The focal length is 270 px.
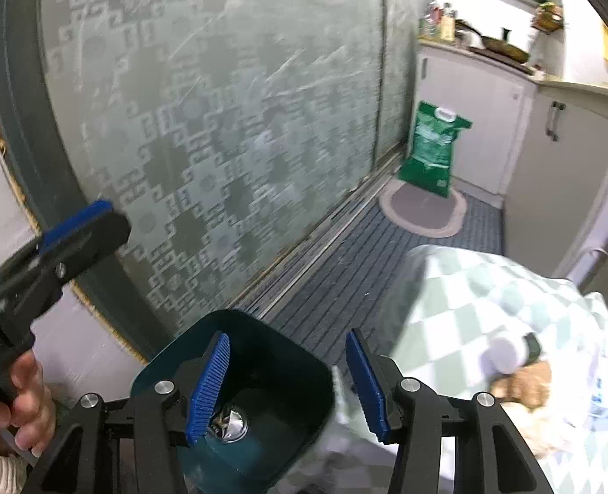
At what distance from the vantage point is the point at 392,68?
2.832ft

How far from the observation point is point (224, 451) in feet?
1.336

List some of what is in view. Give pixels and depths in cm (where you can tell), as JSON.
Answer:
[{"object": "green-checked tablecloth", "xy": [484, 302], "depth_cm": 18.3}, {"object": "white lid", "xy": [505, 354], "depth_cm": 14.7}, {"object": "patterned glass door", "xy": [222, 123]}, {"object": "dark teal trash bin", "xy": [296, 363], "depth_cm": 34.7}]

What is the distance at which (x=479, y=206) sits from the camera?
1124 millimetres

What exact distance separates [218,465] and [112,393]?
0.273m

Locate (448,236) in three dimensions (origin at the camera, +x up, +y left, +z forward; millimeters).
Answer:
(49, -567, 941)

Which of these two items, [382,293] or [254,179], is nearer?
[254,179]

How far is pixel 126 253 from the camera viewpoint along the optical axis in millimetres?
293

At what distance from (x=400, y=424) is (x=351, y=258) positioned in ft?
2.612

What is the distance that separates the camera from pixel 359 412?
0.407ft

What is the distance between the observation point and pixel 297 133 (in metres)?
0.508

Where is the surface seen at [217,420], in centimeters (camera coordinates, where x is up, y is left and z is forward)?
(-35.6, 17.6, 44.8)

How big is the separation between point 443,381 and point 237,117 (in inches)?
15.97

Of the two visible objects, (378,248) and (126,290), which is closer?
(126,290)

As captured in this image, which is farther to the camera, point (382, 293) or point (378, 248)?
point (378, 248)

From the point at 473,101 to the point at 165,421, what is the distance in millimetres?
1397

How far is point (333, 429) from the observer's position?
128mm

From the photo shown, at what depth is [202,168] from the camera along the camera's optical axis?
0.352 metres
